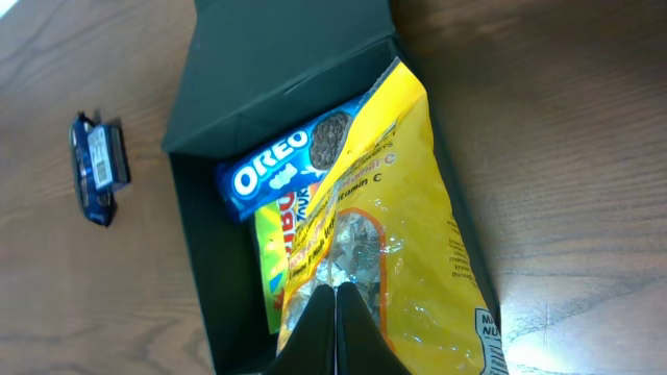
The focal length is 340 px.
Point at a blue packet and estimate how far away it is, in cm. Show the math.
Position in the image: (290, 163)
Edge pixels: (286, 136), (309, 184)
Apparent span = sqrt((309 - 286)**2 + (184 - 136)**2) = 53 px
Physical span ~ 4.1 cm
Depth = focal length * physical span / apparent span = 340 * 4.1 / 53 = 26.3 cm
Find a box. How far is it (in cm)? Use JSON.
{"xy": [288, 55], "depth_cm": 23.3}
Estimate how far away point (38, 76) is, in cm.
52.1
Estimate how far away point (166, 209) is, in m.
0.39
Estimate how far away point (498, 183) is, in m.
0.24
